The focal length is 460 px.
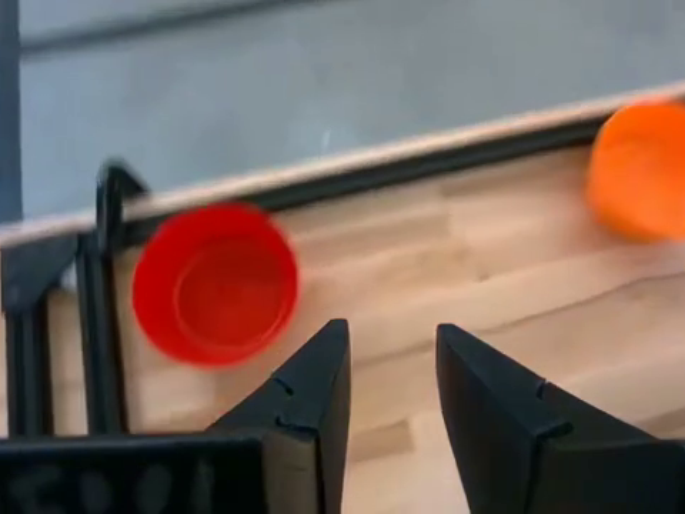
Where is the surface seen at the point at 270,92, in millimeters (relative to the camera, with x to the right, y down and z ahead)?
(-221, -506, 1428)

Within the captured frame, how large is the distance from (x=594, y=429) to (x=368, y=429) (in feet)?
0.992

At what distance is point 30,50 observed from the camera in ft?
4.986

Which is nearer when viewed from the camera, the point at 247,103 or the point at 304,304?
the point at 304,304

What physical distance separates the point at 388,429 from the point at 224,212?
0.205m

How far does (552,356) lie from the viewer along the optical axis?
35.4cm

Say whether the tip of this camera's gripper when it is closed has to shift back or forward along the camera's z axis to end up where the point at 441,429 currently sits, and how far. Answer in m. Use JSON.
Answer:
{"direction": "forward", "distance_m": 0.232}

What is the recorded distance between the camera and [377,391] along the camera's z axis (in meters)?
0.351

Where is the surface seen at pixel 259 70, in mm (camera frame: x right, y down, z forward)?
(-261, -583, 1455)

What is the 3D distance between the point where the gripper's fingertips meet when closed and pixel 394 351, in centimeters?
25.8

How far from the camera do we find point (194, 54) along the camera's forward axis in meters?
1.484

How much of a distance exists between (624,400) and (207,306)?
33.2cm

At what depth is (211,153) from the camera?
1.366m

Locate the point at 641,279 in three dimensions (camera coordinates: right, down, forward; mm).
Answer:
(246, 18, 370)

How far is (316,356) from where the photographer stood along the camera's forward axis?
85mm

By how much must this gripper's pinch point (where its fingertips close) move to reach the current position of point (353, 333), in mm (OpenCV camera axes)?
(-5, 40, 256)

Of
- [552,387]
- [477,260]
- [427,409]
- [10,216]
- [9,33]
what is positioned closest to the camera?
[552,387]

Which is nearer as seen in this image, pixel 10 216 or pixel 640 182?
pixel 640 182

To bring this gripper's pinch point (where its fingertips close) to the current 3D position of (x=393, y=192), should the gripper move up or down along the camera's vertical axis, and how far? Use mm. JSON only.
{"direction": "up", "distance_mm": 76}

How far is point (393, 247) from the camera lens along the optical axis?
1.265ft

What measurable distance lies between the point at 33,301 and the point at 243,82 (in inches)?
48.32

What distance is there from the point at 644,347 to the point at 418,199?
215mm

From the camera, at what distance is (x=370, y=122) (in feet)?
4.528

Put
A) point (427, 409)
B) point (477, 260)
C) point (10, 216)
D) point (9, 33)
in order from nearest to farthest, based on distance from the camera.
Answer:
point (427, 409) → point (477, 260) → point (10, 216) → point (9, 33)

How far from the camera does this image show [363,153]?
0.403m

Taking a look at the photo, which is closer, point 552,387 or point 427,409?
point 552,387

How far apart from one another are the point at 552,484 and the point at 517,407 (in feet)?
0.040
